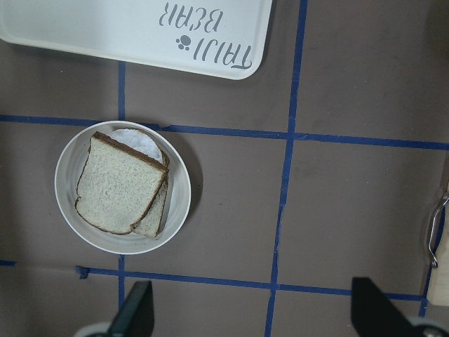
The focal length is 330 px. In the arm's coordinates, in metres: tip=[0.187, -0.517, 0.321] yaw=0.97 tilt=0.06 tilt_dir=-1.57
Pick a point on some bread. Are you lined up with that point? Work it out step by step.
Bread: at (121, 180)
Spot straight below the gripper: (246, 175)
Gap right in the picture ≈ -0.172 m
Gap up in the picture ≈ 0.002 m
Picture right, in the arm's axes = (cos(yaw), sin(yaw)) = (cos(0.97), sin(0.97)) = (0.565, 0.825)
Picture up, in the arm's axes = (-sin(yaw), cos(yaw)) = (-0.825, 0.565)
Move = gap right · picture right + gap up · picture up = -0.172 · (0.565, 0.825) + 0.002 · (-0.825, 0.565) = (-0.099, -0.141) m
Goal = tip + move = (0.187, -0.517) + (-0.099, -0.141) = (0.088, -0.658) m
Distance to move = √((-0.099)² + (-0.141)²) = 0.172 m
Lined up (within 0.02 m)? 0.172 ≥ 0.02, so no
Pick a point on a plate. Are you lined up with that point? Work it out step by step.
Plate: at (74, 156)
Spot straight below the gripper: (246, 175)
Gap right in the picture ≈ -0.249 m
Gap up in the picture ≈ 0.034 m
Picture right, in the arm's axes = (cos(yaw), sin(yaw)) = (cos(0.97), sin(0.97)) = (0.565, 0.825)
Picture up, in the arm's axes = (-sin(yaw), cos(yaw)) = (-0.825, 0.565)
Move = gap right · picture right + gap up · picture up = -0.249 · (0.565, 0.825) + 0.034 · (-0.825, 0.565) = (-0.169, -0.186) m
Goal = tip + move = (0.187, -0.517) + (-0.169, -0.186) = (0.018, -0.703) m
Distance to move = √((-0.169)² + (-0.186)²) = 0.251 m
Lined up (within 0.02 m)? 0.251 ≥ 0.02, so no
